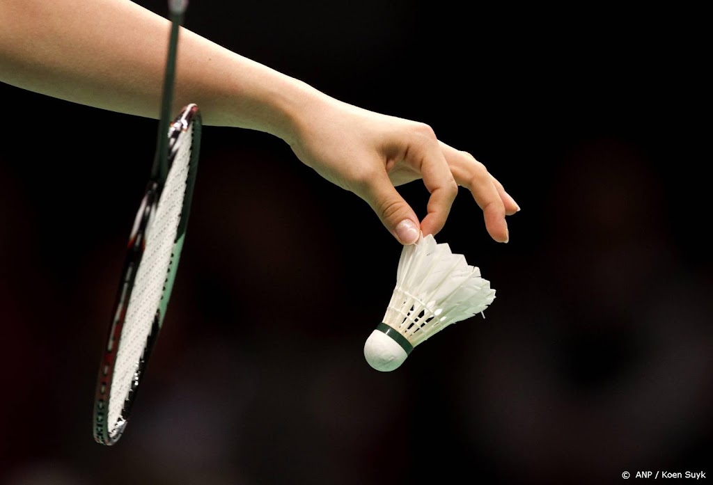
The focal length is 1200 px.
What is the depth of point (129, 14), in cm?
71.6
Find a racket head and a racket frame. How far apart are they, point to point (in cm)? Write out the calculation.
Racket head: pixel (147, 277), depth ≈ 65.1 cm
Racket frame: pixel (130, 275), depth ≈ 58.8 cm
Difference in the image plane ≈ 0.4 cm
Depth difference = 65.1 - 58.8 = 6.3 cm
Straight-line distance = √(difference in the image plane² + depth difference²) = √(0.4² + 6.3²) = 6.3 cm
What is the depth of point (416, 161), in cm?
78.1
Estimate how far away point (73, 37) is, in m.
0.70
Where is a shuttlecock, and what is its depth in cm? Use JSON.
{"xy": [425, 300], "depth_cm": 78.2}
